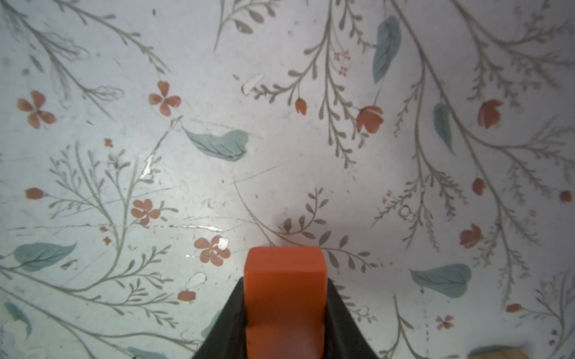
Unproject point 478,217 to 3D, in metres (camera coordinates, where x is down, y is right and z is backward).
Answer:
(0.020, 0.095, -0.099)

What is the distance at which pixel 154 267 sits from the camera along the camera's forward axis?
0.334 ft

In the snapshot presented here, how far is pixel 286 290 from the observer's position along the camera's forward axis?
0.071 m

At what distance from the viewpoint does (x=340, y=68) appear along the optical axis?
3.30 inches

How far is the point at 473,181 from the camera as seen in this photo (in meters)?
0.095

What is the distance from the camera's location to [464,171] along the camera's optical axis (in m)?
0.094

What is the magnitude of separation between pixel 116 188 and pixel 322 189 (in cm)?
9.6

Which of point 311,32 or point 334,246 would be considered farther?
point 334,246

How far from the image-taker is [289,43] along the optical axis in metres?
0.081

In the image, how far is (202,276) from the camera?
104 millimetres

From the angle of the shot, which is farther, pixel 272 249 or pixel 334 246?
pixel 334 246

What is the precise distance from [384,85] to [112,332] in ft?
0.597

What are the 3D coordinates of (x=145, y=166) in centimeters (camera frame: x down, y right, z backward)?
(-0.3, -6.4, -9.1)

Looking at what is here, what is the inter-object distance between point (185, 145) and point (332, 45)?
0.074m

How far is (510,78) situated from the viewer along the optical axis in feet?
0.281

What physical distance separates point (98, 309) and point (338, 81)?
0.162 meters

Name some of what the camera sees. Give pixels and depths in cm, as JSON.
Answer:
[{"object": "red-orange block", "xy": [284, 280], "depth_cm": 7.0}]
